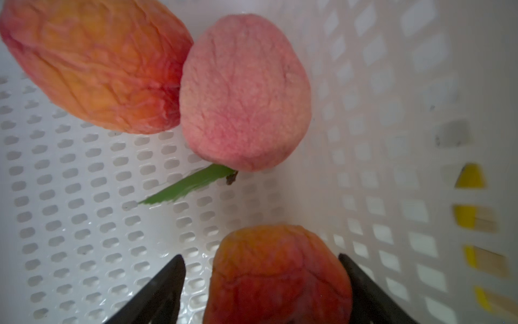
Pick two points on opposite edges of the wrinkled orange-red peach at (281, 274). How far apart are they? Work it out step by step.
True size ~ 5.5 cm
Edge pixels: (212, 274), (347, 274)
Size in pixels = 347 - 212 = 135 px
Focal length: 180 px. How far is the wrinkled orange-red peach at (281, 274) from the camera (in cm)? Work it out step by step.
Distance from the camera = focal length * true size / size in pixels = 180 * 5.5 / 135 = 7.3 cm
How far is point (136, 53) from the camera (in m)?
0.067
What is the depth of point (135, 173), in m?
0.122
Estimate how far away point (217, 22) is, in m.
0.074
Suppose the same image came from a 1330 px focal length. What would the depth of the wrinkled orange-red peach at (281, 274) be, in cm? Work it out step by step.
Distance from the camera = focal length * true size / size in pixels = 1330 * 5.5 / 135 = 54.2 cm
